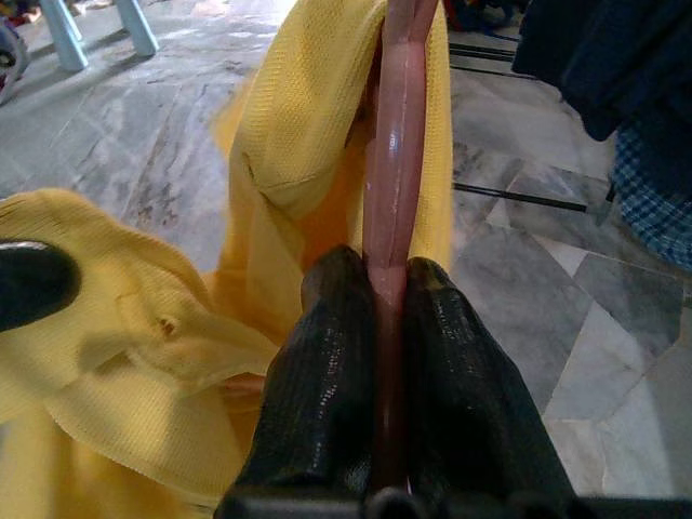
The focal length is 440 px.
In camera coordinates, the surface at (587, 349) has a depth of 35.3 inches.
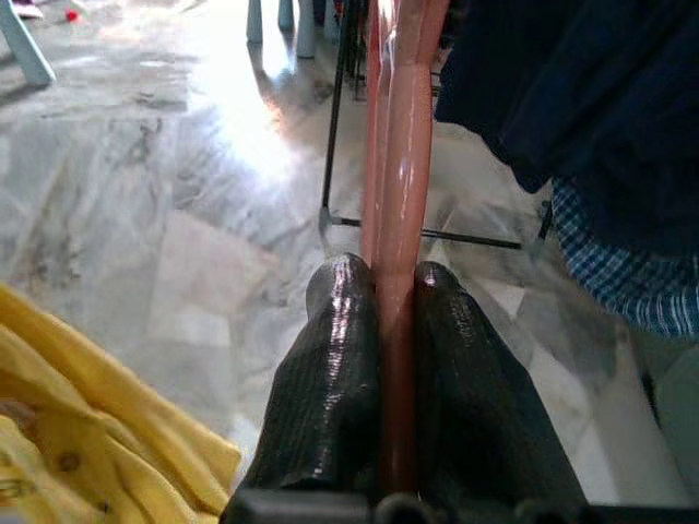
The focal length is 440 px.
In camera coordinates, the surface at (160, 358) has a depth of 33.7 inches.
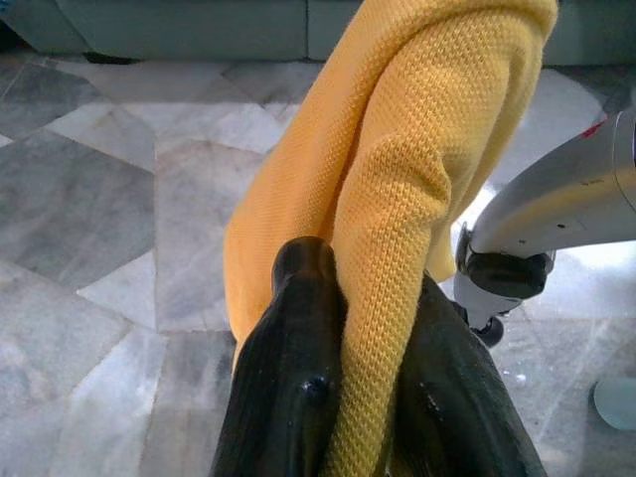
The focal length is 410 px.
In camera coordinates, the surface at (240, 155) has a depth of 37.0 inches.
